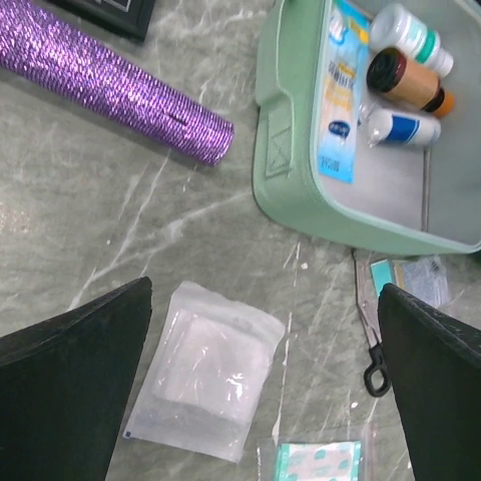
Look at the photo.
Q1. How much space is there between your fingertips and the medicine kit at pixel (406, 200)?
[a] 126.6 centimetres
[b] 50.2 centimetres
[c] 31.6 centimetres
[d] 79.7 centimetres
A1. c

